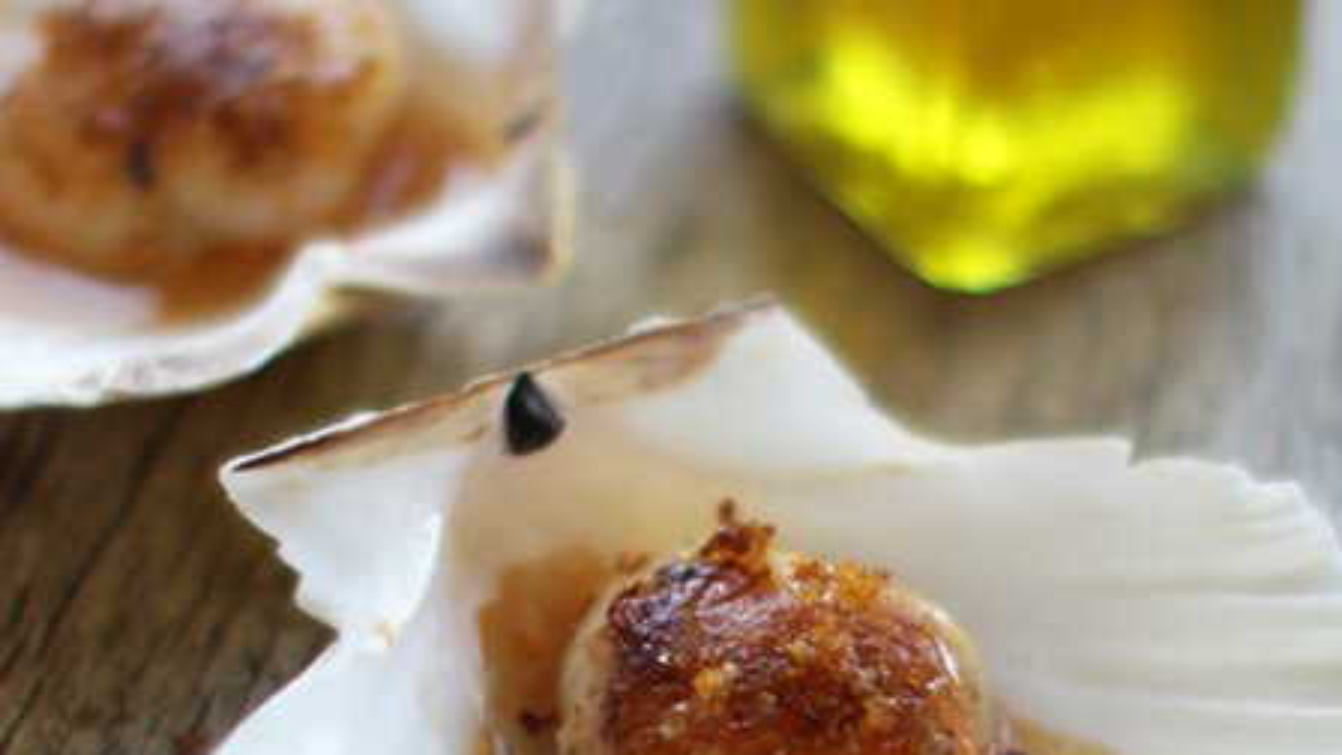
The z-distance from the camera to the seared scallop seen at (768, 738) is 0.351 m.
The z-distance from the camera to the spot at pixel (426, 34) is 0.459 m.
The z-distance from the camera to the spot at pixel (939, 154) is 0.445 m.
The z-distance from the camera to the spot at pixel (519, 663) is 0.373 m.
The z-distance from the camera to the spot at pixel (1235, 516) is 0.380 m.
